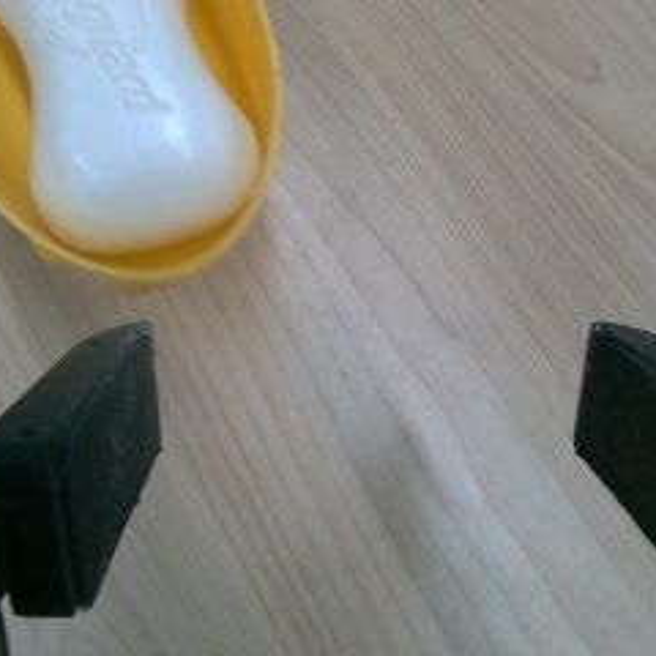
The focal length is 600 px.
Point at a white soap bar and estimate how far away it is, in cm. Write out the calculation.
Position in the image: (143, 170)
Opposite edges: (33, 132), (222, 89)
Span in the image = sqrt((222 - 33)^2 + (132 - 89)^2) = 194 px
True span: about 4.2 cm
Distance = focal length * true span / span in the image = 600 * 4.2 / 194 = 13.0 cm
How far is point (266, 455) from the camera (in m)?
0.163
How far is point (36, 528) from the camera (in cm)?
6.8
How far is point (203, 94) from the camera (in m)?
0.129
